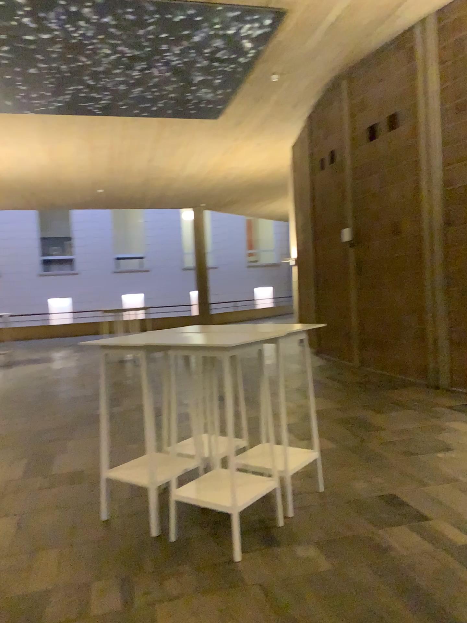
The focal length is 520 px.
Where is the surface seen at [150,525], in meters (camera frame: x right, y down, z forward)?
(-0.50, 1.36, 3.18)

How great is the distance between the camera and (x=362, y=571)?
2594 mm

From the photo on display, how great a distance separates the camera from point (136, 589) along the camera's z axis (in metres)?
2.56

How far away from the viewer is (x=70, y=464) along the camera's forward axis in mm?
4379

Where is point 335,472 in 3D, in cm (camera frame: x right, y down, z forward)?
(80, 130, 400)

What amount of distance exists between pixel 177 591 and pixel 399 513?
57.9 inches

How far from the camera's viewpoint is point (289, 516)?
325 centimetres

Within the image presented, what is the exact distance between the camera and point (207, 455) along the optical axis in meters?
3.67

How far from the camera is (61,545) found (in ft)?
10.0

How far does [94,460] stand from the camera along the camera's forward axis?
446 cm

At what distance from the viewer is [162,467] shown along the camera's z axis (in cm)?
339

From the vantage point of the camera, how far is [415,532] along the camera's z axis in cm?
295

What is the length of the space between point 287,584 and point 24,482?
8.16 feet

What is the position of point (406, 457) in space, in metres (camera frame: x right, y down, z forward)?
(1.40, 1.23, 4.18)
